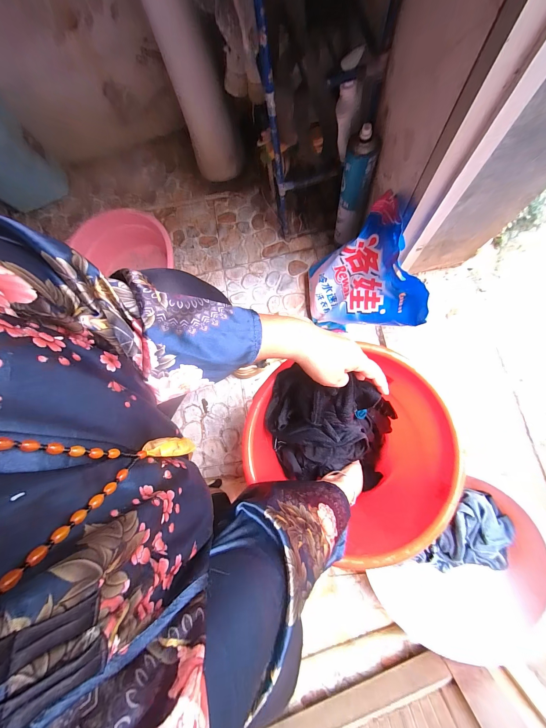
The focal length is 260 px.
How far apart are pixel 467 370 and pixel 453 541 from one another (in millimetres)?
390

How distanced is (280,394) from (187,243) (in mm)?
700

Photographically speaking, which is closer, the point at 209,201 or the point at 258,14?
the point at 258,14

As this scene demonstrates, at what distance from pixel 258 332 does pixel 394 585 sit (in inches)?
24.78

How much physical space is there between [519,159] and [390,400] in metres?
0.445

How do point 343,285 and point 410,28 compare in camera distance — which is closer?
point 410,28

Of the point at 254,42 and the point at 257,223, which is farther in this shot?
the point at 257,223

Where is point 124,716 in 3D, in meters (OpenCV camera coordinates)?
(-0.062, 0.147, 0.108)

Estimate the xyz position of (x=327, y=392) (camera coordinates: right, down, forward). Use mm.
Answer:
(77, 41, 369)

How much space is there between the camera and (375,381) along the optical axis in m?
0.337

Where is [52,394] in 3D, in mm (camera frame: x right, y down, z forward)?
(-133, 18, 156)

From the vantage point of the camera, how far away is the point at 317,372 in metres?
0.303

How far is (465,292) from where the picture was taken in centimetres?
70.5

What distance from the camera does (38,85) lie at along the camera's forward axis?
0.659m

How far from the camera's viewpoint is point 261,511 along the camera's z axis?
273mm

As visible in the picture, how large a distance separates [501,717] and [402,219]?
0.795 meters

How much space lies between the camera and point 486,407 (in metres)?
0.615

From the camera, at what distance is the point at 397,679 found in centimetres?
51.8

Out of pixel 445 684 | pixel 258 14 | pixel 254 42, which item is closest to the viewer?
pixel 258 14

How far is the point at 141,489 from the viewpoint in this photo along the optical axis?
7.57 inches

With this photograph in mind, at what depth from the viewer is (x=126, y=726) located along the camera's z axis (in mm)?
108

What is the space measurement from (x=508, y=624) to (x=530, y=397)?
507mm

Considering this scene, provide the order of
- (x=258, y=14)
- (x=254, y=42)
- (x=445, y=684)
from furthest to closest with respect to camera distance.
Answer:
1. (x=445, y=684)
2. (x=254, y=42)
3. (x=258, y=14)
